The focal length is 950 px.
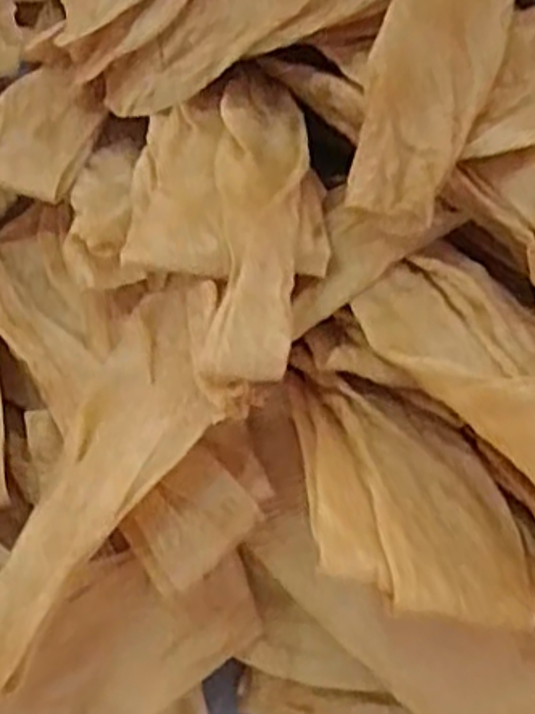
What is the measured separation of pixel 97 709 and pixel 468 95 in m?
0.40

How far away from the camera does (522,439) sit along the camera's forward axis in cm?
42.1

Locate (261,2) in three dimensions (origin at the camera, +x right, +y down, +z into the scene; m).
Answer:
(-0.005, -0.237, 0.630)

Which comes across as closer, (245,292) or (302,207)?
(245,292)

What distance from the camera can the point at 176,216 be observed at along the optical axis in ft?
1.78

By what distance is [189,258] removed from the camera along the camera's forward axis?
50.5cm

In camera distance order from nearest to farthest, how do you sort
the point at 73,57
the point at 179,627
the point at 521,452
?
the point at 521,452, the point at 179,627, the point at 73,57

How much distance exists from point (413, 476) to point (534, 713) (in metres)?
0.13

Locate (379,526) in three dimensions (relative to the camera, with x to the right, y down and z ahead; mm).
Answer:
(49, 76, 443)

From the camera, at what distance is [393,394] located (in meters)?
0.54

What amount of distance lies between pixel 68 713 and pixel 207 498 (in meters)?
0.14

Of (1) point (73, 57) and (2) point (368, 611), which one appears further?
(1) point (73, 57)

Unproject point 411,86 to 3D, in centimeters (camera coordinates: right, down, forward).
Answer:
(7.7, -14.8, 52.8)

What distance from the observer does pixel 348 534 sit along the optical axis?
432 millimetres

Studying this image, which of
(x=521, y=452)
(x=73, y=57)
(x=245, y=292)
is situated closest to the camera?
(x=521, y=452)

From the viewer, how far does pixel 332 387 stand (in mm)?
526

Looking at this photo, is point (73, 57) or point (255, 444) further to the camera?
point (73, 57)

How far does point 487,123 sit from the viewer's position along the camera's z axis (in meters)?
0.52

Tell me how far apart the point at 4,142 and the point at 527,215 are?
1.263 ft

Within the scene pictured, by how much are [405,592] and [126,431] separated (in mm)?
176

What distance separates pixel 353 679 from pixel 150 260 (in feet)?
0.86

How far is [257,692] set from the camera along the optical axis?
0.59m

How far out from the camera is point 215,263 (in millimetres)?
501
